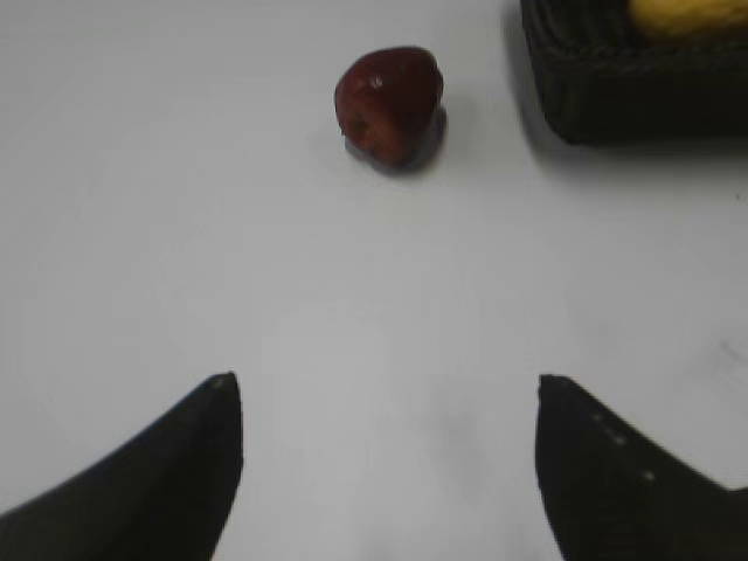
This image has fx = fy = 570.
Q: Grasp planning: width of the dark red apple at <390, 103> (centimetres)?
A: Approx. 7.4 cm.
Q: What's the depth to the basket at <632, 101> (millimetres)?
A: Approx. 366 mm.
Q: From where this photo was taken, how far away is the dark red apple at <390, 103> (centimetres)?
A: Approx. 37.4 cm.
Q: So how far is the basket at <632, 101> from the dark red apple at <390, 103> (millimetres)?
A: Approx. 153 mm.
